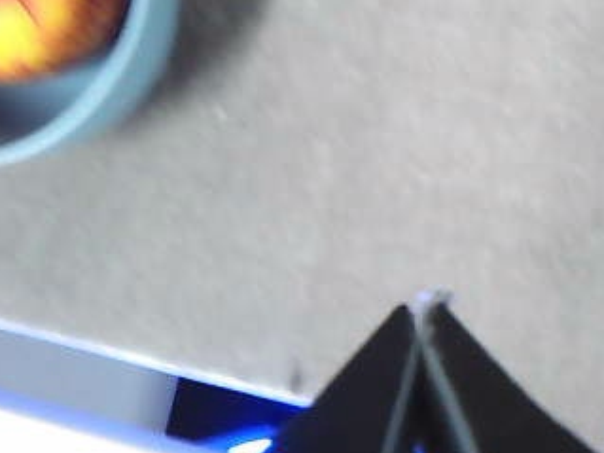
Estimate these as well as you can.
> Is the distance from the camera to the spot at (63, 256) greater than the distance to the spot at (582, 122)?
Yes
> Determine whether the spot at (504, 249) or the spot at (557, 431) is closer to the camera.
The spot at (557, 431)
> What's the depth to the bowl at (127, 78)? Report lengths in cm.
Approx. 27.9 centimeters
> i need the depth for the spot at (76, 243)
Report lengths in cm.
Approx. 33.9 centimeters
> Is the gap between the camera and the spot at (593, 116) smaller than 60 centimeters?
Yes
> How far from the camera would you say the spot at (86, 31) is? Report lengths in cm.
Approx. 29.4 centimeters
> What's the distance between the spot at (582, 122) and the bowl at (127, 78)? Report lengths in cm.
Approx. 14.9 centimeters
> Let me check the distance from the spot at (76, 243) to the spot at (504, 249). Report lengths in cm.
Approx. 16.1 centimeters
